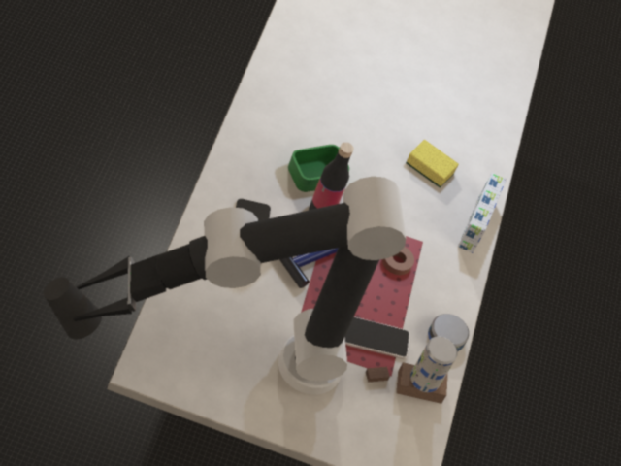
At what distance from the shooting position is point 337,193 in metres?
3.141

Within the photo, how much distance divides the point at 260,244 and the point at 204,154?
1566 mm

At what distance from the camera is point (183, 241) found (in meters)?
3.101

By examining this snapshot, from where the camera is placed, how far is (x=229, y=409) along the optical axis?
2.881 m

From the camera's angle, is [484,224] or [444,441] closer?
[444,441]

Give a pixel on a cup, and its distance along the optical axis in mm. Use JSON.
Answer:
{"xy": [71, 308], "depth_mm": 2701}

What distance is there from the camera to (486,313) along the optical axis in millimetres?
4040

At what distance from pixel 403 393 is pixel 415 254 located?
0.374 meters

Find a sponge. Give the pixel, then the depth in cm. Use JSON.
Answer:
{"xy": [432, 163], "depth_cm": 335.6}

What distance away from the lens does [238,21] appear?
4.489 meters

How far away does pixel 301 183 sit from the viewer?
10.644 ft

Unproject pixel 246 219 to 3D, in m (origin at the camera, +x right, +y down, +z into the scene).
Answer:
(-0.118, -0.024, 2.653)

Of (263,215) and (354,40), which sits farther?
(354,40)

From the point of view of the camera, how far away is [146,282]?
2673mm

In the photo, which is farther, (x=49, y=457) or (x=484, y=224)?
(x=49, y=457)

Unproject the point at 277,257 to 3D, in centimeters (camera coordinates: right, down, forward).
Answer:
(-6.0, 4.5, 262.0)

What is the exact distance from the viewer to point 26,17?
428.8 centimetres

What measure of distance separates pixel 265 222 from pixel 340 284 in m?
0.193

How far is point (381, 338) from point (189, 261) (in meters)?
0.586
